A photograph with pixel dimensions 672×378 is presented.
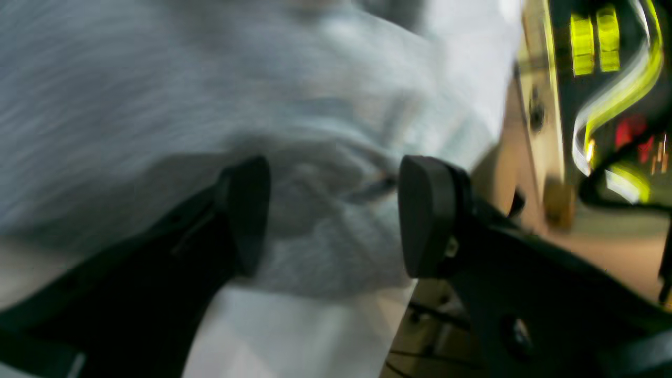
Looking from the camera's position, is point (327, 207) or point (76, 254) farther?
point (327, 207)

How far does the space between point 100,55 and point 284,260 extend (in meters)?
0.105

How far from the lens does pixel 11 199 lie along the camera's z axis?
7.9 cm

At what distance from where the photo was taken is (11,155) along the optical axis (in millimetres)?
79

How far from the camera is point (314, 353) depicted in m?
0.160

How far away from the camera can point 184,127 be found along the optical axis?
0.353 feet

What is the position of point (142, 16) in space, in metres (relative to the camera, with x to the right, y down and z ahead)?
(-0.067, -0.059, 0.095)

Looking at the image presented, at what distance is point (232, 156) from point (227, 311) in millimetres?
68

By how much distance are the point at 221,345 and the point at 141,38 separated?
0.402 feet

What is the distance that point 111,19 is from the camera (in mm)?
89

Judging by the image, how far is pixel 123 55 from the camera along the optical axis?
93 mm

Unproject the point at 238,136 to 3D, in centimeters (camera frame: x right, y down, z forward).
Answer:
(-4.4, -2.4, 12.1)

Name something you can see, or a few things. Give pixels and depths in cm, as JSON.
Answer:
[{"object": "t-shirt", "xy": [325, 235], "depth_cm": 15.3}]

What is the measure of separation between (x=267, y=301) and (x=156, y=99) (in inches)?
3.85

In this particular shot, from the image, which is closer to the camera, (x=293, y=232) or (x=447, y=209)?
(x=447, y=209)

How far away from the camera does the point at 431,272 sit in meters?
0.087

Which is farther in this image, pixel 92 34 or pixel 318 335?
pixel 318 335

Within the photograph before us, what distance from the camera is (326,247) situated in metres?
0.154
